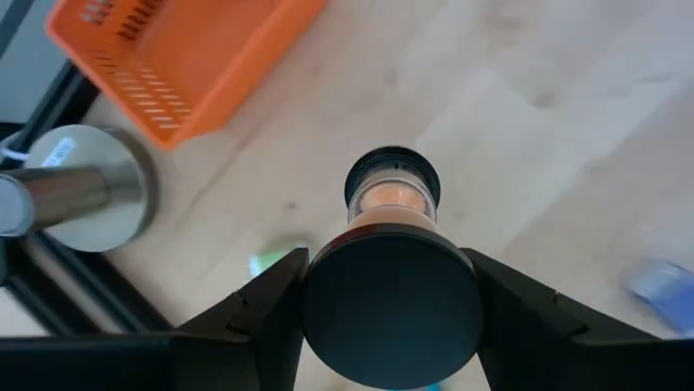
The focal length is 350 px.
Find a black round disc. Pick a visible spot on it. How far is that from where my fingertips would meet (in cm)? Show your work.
Where the fingertips would meet: at (382, 260), depth ≈ 11.0 cm
Black round disc: at (392, 308), depth ≈ 8.0 cm
Forward = object depth − fingertip depth = 8.0 − 11.0 = -3.0 cm
Right of the fingertips ≈ 0.0 cm
Down from the fingertips ≈ 0.6 cm
Total distance = √(forward² + right² + down²) = √((-3.0)² + 0.0² + 0.6²) = 3.1 cm
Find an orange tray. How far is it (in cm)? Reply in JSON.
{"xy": [177, 55], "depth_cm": 24.6}
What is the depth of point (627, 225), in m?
0.211
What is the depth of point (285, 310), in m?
0.077
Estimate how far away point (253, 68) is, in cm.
21.3
